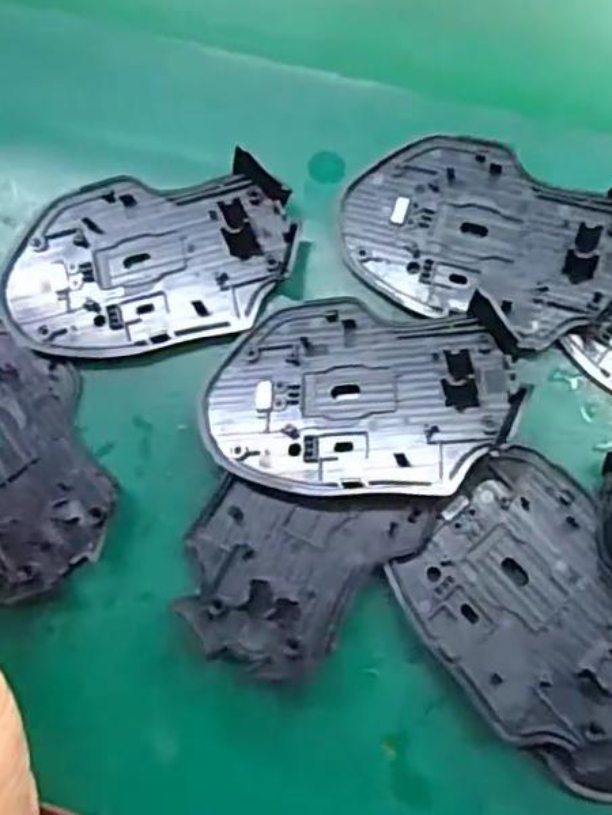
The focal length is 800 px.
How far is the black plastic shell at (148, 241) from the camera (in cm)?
31.0
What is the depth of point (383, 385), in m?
0.278
